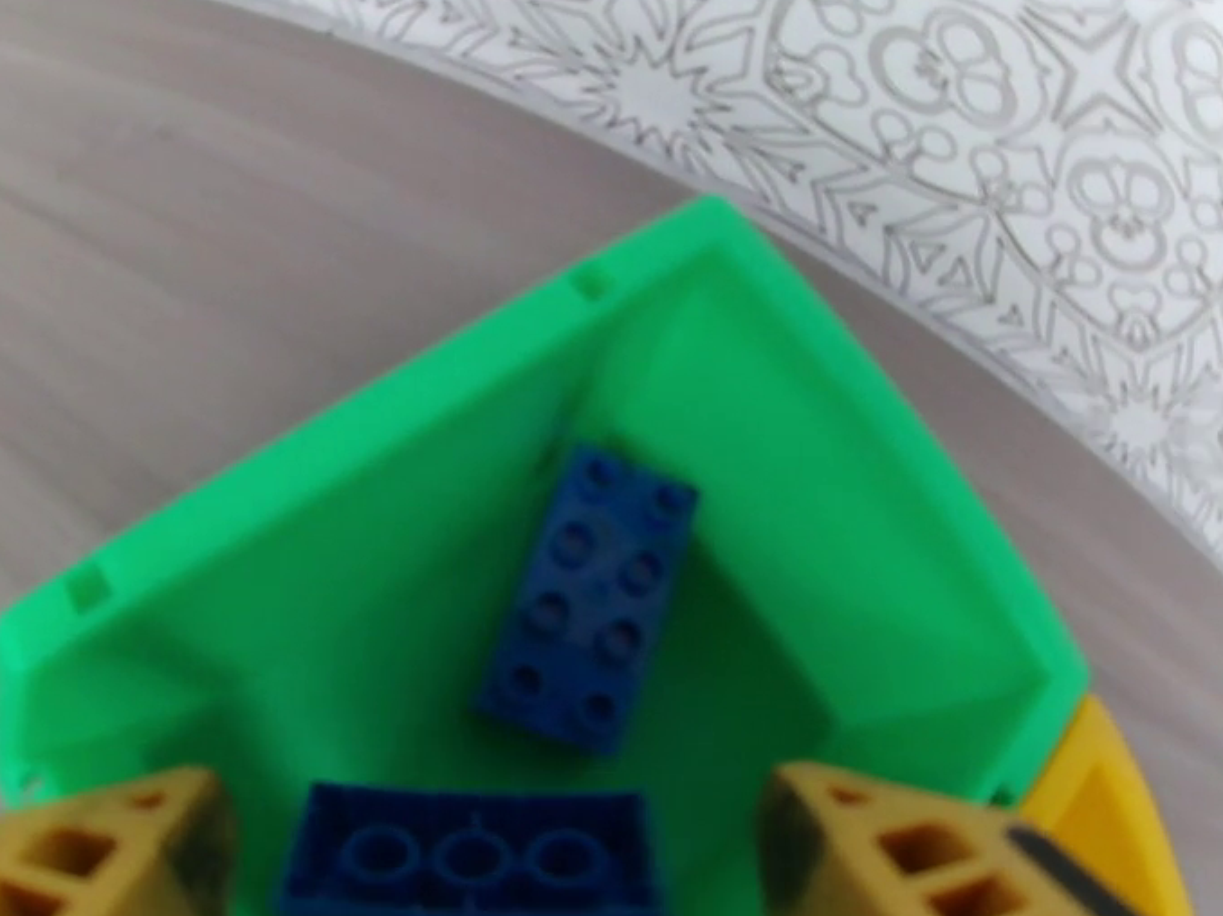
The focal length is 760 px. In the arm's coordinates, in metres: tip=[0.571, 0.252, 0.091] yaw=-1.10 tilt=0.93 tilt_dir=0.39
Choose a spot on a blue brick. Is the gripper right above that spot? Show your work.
Blue brick: pixel (471, 875)
Spot straight below the gripper: (514, 814)
Gap right in the image ≈ -0.006 m
Gap up in the image ≈ -0.008 m
Image right, in the arm's axes = (cos(yaw), sin(yaw)) = (cos(-1.10), sin(-1.10)) = (0.454, -0.891)
Image up, in the arm's axes = (-sin(yaw), cos(yaw)) = (0.891, 0.454)
Move = gap right × image right + gap up × image up = -0.006 × (0.454, -0.891) + (-0.008) × (0.891, 0.454) = (-0.010, 0.002) m
Goal = tip + move = (0.571, 0.252) + (-0.010, 0.002) = (0.561, 0.254) m
Distance to move = √((-0.010)² + 0.002²) = 0.010 m
Lined up (within 0.02 m)? 0.010 < 0.02, so yes
